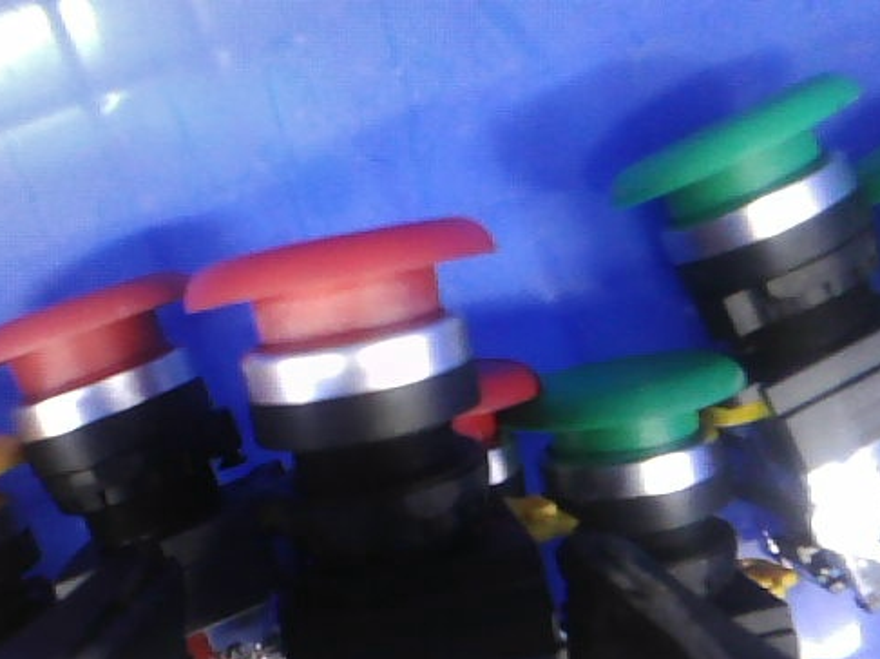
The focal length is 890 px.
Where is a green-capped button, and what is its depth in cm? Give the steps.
Pixel: (761, 149)
Edges: (725, 121), (762, 194)
Size in pixels = √((762 - 725)² + (194 - 121)²) = 82 px
Physical size ≈ 1.3 cm
Depth = focal length · physical size / size in pixels = 890 · 1.3 / 82 = 14.1 cm
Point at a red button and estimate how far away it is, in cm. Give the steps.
Pixel: (78, 343)
Edges: (61, 302), (88, 383)
Size in pixels = √((88 - 61)² + (383 - 302)²) = 85 px
Physical size ≈ 1.3 cm
Depth = focal length · physical size / size in pixels = 890 · 1.3 / 85 = 13.6 cm
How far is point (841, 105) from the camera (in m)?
0.13
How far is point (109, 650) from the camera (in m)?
0.09
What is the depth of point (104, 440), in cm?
13.1
